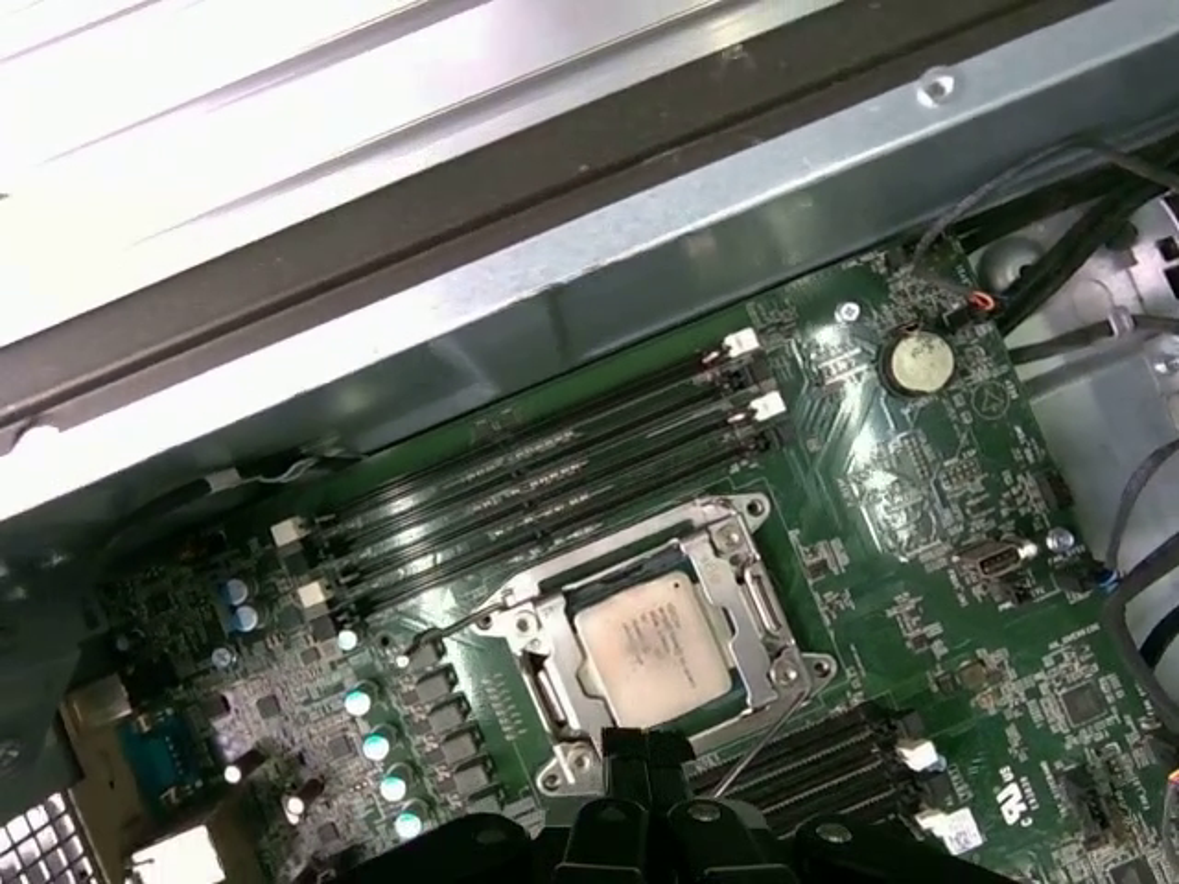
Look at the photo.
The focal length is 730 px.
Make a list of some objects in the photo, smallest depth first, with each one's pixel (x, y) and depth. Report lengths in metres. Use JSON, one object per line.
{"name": "black cable", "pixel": [1163, 560], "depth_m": 0.196}
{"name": "cylindrical capacitor", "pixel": [299, 802], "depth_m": 0.221}
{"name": "cylindrical capacitor", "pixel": [240, 768], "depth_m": 0.222}
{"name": "cylindrical capacitor", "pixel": [376, 744], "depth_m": 0.225}
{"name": "cylindrical capacitor", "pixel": [393, 785], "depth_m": 0.225}
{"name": "cylindrical capacitor", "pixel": [360, 700], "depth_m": 0.225}
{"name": "cylindrical capacitor", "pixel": [245, 619], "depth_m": 0.225}
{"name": "cylindrical capacitor", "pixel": [347, 638], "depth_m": 0.225}
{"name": "cylindrical capacitor", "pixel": [234, 592], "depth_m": 0.225}
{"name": "cylindrical capacitor", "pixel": [409, 824], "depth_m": 0.228}
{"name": "metal CPU socket bracket", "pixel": [710, 540], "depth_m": 0.229}
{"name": "cylindrical capacitor", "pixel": [225, 658], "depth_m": 0.232}
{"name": "green motherboard", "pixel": [846, 472], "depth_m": 0.235}
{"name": "black cable", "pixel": [1161, 455], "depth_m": 0.247}
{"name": "black cable", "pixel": [1087, 336], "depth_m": 0.250}

